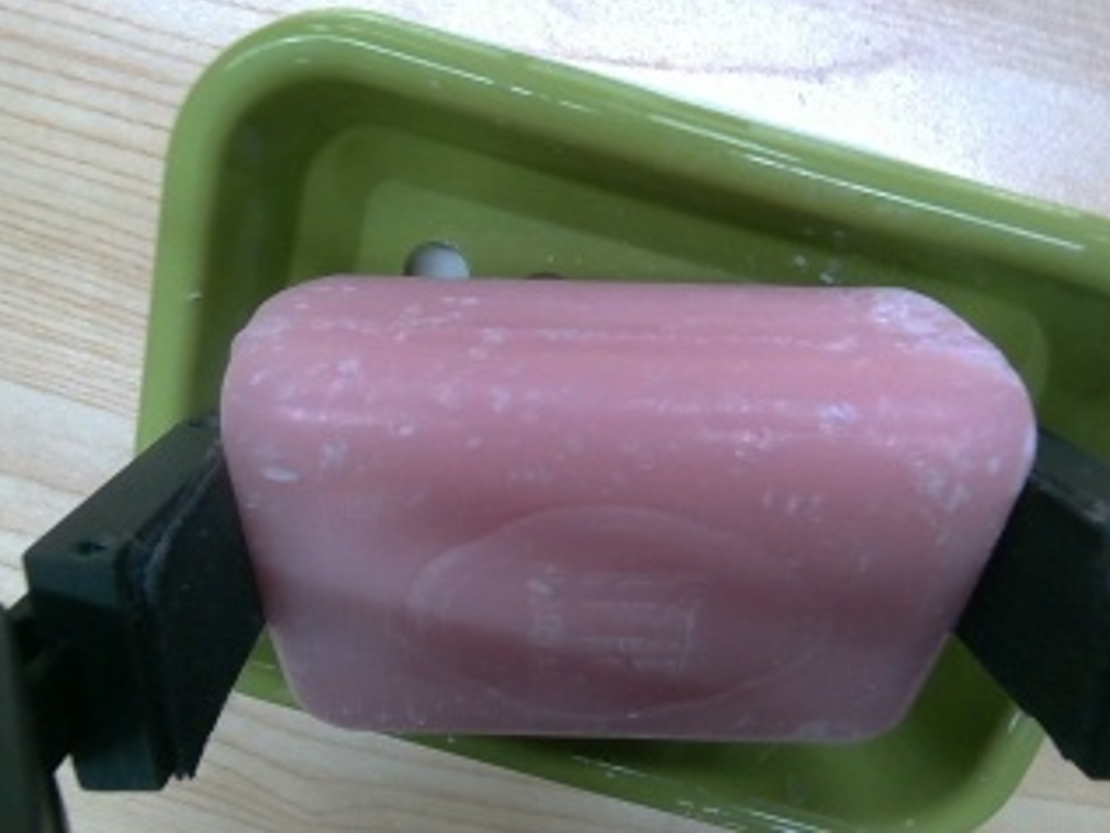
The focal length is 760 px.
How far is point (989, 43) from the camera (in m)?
0.11
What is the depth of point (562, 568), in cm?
7.4
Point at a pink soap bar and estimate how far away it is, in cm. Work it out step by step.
Location: (628, 502)
Endpoints: (241, 500), (1004, 518)
Size in the image = √((1004 − 241)² + (518 − 500)²) = 763 px
Real size ≈ 7.3 cm
Depth = focal length × real size ÷ size in the image = 760 × 7.3 ÷ 763 = 7.3 cm
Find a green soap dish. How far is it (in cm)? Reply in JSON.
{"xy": [376, 138], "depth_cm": 10.4}
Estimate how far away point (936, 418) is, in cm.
6.6
